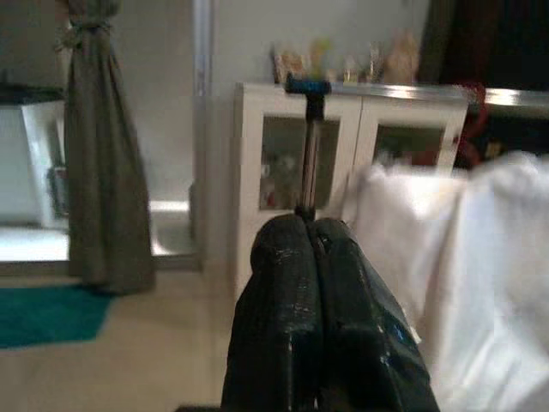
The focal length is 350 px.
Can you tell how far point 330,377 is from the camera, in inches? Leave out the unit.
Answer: 2.4
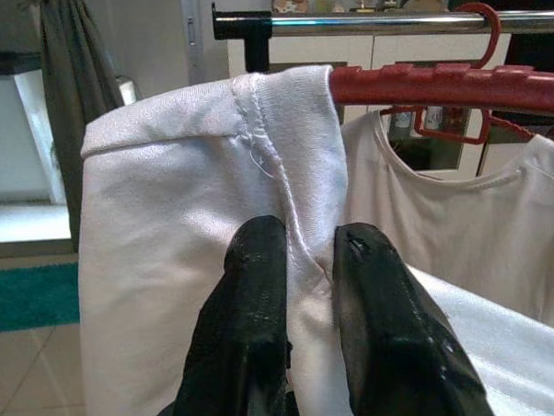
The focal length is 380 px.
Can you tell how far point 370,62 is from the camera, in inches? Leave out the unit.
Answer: 35.7
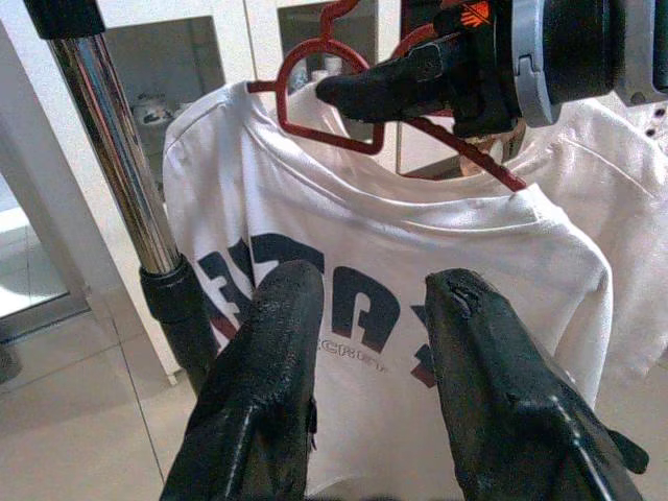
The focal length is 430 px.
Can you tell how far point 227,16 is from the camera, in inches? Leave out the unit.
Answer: 28.3
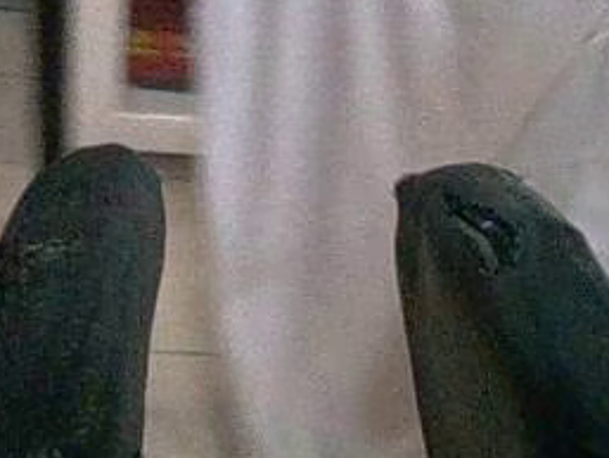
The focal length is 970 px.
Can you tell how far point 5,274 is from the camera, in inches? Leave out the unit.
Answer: 2.8
